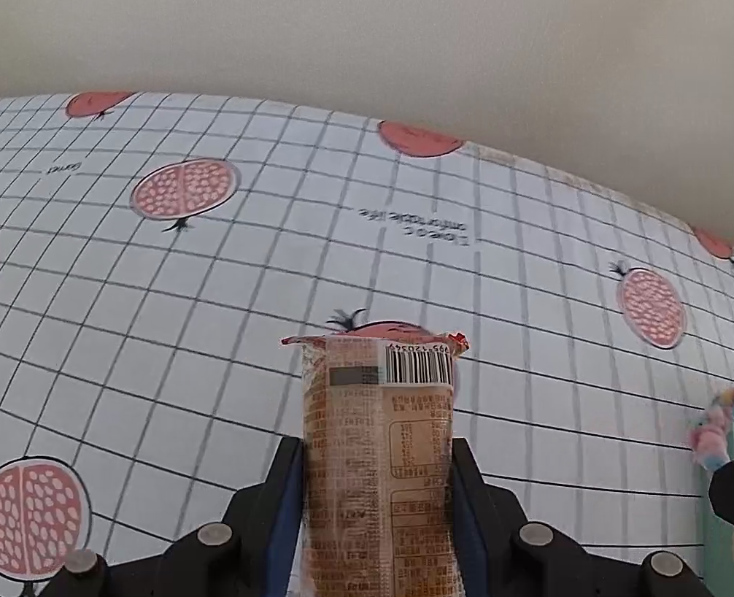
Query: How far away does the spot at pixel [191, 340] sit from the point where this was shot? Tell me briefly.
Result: Roughly 8.2 in.
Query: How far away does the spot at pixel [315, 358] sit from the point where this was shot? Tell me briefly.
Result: Roughly 4.8 in.
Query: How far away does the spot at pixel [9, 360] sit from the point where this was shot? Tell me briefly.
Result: Roughly 7.3 in.
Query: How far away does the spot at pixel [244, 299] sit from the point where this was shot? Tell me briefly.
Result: Roughly 8.9 in.
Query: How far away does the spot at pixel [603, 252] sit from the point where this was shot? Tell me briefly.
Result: Roughly 11.4 in.
